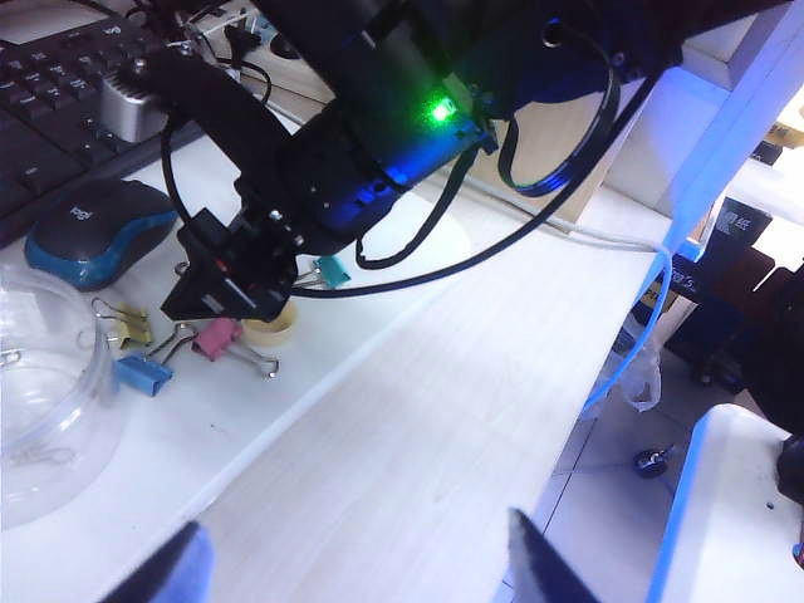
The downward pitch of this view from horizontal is 46°.
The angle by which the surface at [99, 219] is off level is 18°.
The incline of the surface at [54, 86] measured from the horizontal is 8°.
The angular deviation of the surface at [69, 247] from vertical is 61°.
